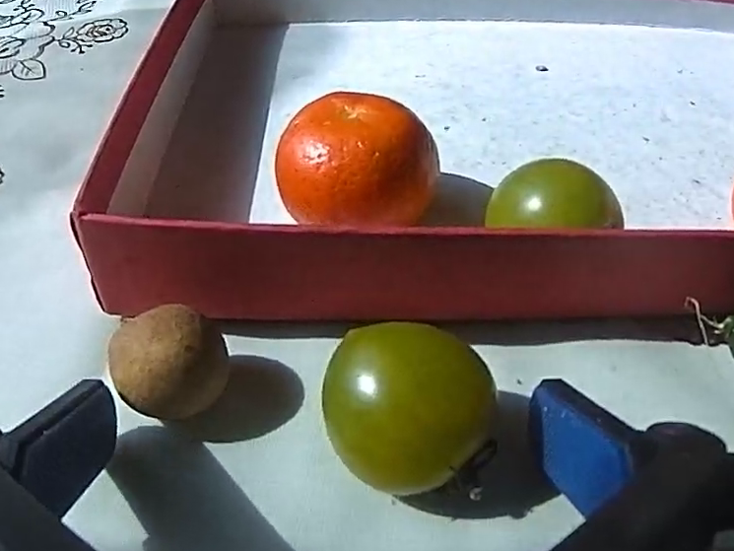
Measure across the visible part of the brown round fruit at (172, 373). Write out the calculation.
Real span ~ 2.5 cm
Edge pixels: (149, 309), (189, 419)
Span in the image = sqrt((189 - 149)**2 + (419 - 309)**2) = 117 px
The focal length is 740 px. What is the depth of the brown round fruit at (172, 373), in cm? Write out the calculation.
Depth = focal length * real span / span in the image = 740 * 2.5 / 117 = 15.8 cm
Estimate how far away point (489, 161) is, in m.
0.234
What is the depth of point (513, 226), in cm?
15.7
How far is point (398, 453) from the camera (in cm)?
13.0
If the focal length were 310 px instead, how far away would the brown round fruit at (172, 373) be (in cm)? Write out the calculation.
Depth = focal length * real span / span in the image = 310 * 2.5 / 117 = 6.6 cm
